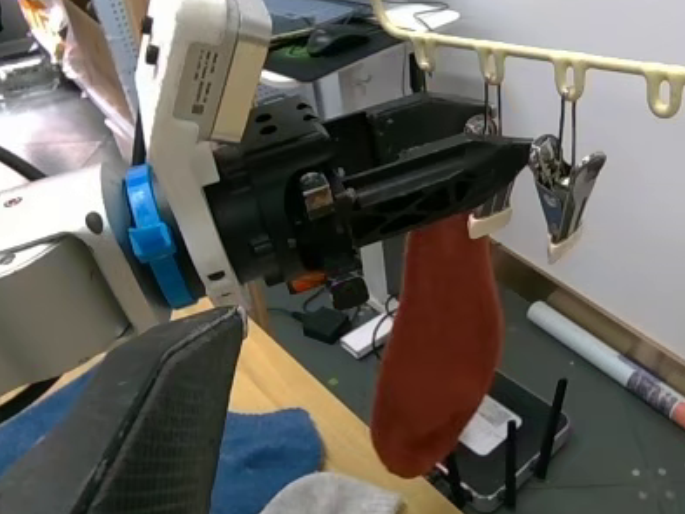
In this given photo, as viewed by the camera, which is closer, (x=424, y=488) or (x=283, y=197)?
(x=283, y=197)

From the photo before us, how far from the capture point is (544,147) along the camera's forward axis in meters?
0.236

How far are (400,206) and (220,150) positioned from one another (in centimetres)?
6.1

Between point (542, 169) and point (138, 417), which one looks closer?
point (138, 417)

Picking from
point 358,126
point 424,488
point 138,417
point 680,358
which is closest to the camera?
point 138,417

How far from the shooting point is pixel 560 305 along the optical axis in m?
1.407

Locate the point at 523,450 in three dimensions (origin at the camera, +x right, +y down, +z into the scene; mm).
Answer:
(297, 317, 1088)

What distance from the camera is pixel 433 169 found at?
230mm

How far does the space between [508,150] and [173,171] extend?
11.1 centimetres

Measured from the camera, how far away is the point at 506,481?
1.010 metres

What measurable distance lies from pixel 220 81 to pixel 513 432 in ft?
2.979

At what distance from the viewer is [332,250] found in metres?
0.229

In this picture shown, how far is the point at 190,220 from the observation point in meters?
0.216

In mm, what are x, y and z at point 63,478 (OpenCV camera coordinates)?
(-25, 20, 65)

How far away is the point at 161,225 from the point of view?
0.222 meters

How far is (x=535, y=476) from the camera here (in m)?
1.092

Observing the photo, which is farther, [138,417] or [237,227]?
[237,227]

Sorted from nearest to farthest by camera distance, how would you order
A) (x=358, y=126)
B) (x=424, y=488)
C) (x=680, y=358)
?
(x=358, y=126) → (x=424, y=488) → (x=680, y=358)

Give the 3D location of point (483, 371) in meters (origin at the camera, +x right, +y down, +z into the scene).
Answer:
(0.069, 0.056, 0.327)

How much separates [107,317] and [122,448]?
17.9 cm

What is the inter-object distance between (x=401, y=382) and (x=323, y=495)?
102 mm

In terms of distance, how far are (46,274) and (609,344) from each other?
4.146ft

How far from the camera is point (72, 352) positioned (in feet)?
0.777
